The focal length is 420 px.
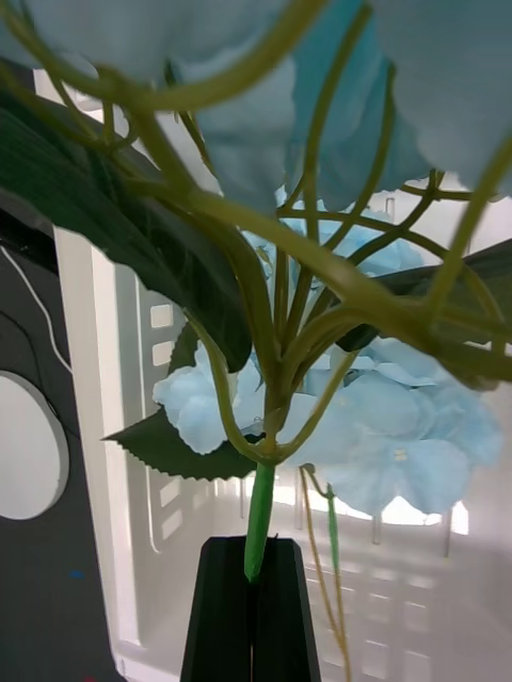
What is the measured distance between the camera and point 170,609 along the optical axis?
0.297 metres

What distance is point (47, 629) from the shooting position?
158.8 centimetres

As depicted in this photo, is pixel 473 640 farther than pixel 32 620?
No

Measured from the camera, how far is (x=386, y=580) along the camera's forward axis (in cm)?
31.5

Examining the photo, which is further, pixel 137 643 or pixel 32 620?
pixel 32 620

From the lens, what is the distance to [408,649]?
26.8cm

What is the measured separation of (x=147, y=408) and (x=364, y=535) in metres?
0.192

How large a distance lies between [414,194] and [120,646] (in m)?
0.360

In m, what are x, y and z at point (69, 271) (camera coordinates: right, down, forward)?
(-0.160, -0.061, 0.363)

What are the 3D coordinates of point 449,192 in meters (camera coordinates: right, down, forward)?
(0.122, -0.093, 0.258)

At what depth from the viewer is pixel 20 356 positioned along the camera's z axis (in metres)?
1.251

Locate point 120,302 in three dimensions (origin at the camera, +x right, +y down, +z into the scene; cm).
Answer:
(-7.8, -2.3, 24.4)

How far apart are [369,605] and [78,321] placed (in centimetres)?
31.5

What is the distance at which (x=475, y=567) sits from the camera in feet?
0.962

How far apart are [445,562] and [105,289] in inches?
11.84

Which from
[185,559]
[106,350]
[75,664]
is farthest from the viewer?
[75,664]

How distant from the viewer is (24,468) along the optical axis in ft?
4.084

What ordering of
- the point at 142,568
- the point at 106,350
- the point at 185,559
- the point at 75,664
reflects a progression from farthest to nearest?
1. the point at 75,664
2. the point at 185,559
3. the point at 142,568
4. the point at 106,350

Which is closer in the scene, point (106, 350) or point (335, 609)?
point (106, 350)

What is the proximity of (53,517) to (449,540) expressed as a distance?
4.902 feet

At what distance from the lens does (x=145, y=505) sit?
28.0 cm

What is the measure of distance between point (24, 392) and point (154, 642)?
1.114m

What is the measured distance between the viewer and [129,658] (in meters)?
0.272
